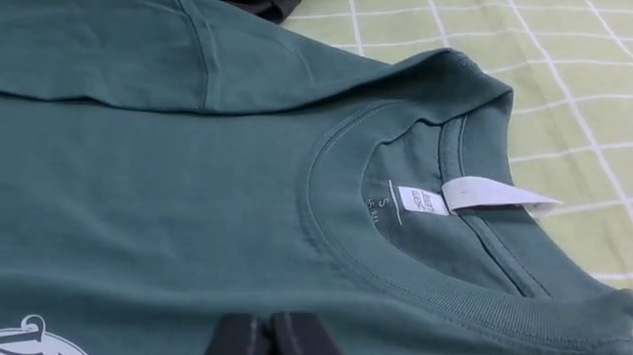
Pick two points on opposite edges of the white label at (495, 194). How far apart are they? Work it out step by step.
Physical span ≈ 4.2 cm
Edge pixels: (442, 192), (544, 196)
Span in pixels = sqrt((544 - 442)^2 + (196 - 192)^2) = 102 px
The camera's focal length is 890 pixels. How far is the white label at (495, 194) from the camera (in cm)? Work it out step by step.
Depth = focal length * physical span / span in pixels = 890 * 4.2 / 102 = 36.6 cm
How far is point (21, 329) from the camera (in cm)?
32.8
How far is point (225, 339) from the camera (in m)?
0.105
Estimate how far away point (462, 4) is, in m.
0.546
